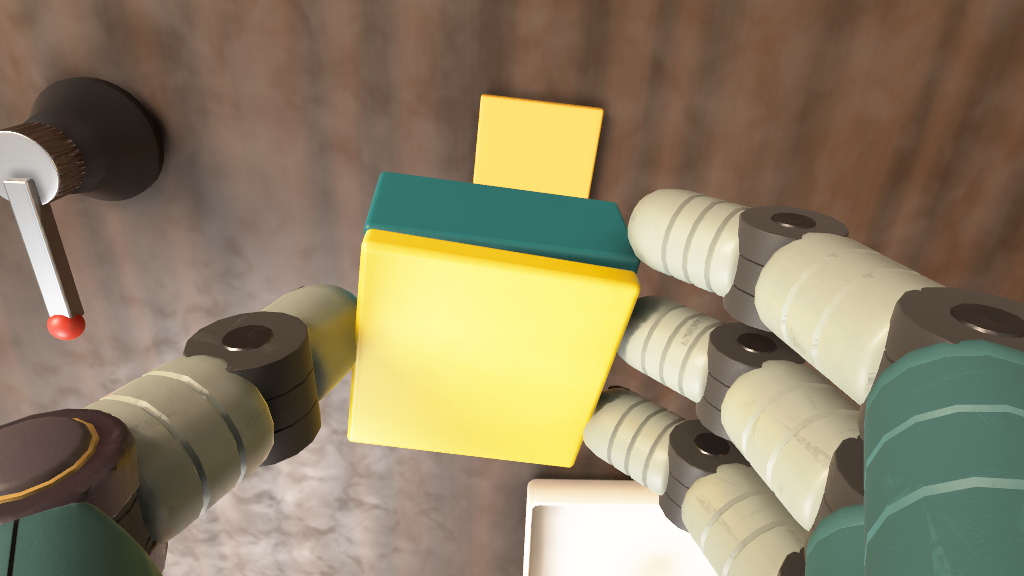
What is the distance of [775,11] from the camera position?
421mm

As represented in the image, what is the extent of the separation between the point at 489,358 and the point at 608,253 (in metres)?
0.050

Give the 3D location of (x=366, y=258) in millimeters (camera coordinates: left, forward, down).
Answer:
(41, 171, -8)

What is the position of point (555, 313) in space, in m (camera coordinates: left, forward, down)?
(-0.013, 0.183, 0.008)

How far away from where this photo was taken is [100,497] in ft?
0.372

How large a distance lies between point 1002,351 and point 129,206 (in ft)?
1.782

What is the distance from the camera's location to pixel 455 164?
0.466m

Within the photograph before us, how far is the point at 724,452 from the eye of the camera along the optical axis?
0.604ft

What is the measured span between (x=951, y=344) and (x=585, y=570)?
0.626 m

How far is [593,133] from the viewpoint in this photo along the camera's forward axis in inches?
17.66

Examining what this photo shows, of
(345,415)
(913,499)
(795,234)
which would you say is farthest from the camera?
(345,415)

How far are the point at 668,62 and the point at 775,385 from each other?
340mm

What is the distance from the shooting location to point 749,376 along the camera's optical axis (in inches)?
6.31

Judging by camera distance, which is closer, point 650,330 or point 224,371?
point 224,371

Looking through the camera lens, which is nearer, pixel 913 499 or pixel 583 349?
pixel 913 499

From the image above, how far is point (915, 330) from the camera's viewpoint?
0.344 feet

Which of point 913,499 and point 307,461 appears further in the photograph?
point 307,461

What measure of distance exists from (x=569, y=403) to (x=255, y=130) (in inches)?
14.25

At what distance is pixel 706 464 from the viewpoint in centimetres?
18.0

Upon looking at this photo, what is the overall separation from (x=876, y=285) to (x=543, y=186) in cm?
35.6

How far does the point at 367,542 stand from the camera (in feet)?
2.100

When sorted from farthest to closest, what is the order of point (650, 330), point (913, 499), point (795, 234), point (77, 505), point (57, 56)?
point (57, 56), point (650, 330), point (795, 234), point (77, 505), point (913, 499)

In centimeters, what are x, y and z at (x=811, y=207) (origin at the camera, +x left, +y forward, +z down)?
(-23.8, 48.3, -6.4)
